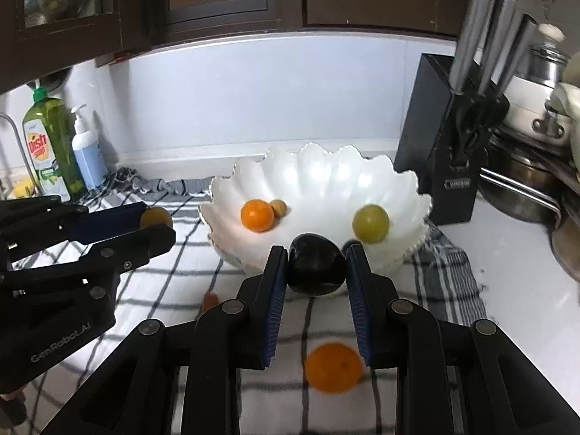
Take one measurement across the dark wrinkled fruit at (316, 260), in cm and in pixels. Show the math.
Real size ~ 2.6 cm
Edges: (316, 234), (316, 295)
Apparent size = 295 - 234 = 61 px
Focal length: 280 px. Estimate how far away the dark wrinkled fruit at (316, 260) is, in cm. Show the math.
Depth = focal length * real size / apparent size = 280 * 2.6 / 61 = 11.9 cm
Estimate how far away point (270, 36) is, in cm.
42.7
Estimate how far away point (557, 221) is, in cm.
29.7
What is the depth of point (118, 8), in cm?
33.3
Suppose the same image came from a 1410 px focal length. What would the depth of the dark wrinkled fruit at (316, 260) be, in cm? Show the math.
Depth = focal length * real size / apparent size = 1410 * 2.6 / 61 = 60.1 cm
